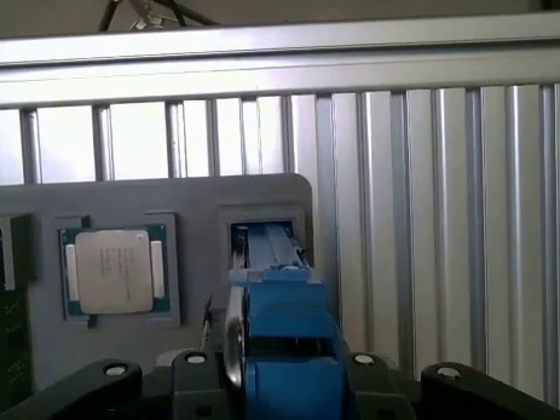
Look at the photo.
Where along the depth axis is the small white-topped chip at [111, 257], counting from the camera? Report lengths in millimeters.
235
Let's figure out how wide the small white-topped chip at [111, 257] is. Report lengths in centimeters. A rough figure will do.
4
